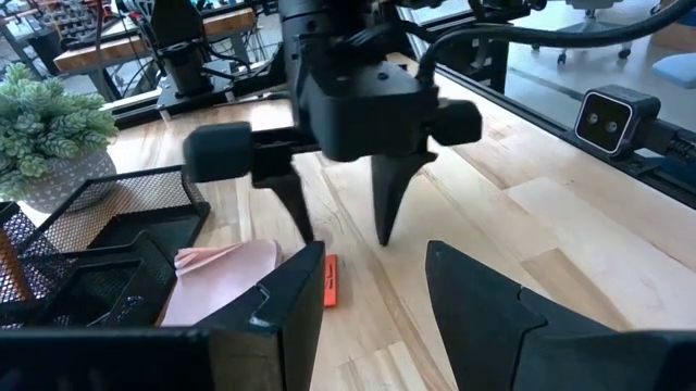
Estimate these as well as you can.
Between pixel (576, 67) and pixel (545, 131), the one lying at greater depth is pixel (576, 67).
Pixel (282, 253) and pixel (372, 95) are 16.8 centimetres apart.
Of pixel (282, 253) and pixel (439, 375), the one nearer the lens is pixel (439, 375).
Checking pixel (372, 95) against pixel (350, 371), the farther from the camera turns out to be pixel (350, 371).
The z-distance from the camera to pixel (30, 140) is 33.2 centimetres.
